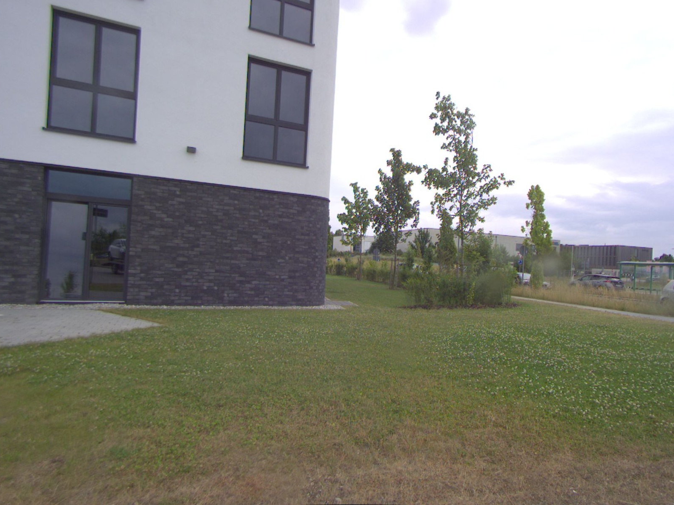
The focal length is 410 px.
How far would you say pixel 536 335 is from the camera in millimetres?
7185

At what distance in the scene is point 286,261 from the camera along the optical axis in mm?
11008

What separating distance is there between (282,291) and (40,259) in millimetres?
5340

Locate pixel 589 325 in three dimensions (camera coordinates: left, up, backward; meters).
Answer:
(-5.30, -1.48, -8.49)

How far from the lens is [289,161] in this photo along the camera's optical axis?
11078mm

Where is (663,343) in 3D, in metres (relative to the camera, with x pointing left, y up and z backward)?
(-5.60, -1.49, -6.86)

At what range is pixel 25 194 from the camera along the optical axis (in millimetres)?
8946

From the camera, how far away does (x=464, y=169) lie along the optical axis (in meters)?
13.6

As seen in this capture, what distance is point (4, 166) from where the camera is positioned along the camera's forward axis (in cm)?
880

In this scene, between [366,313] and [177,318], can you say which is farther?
[366,313]

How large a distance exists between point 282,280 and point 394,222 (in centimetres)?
1014

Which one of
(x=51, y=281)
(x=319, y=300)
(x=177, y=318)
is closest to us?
(x=177, y=318)

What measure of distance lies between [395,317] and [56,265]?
25.1 ft

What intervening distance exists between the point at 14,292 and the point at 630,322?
1346 cm

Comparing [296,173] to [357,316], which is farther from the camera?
[296,173]

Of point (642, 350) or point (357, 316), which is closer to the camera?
point (642, 350)

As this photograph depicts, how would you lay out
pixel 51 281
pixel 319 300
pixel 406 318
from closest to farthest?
pixel 406 318 → pixel 51 281 → pixel 319 300

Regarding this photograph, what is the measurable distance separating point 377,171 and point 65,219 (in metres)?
14.0

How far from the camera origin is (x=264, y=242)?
424 inches

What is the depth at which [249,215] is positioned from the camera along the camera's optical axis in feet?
35.0

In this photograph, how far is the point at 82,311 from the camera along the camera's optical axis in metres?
8.29

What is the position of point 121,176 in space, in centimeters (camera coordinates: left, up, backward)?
(491, 167, -970)

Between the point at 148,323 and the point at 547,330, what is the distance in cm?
729
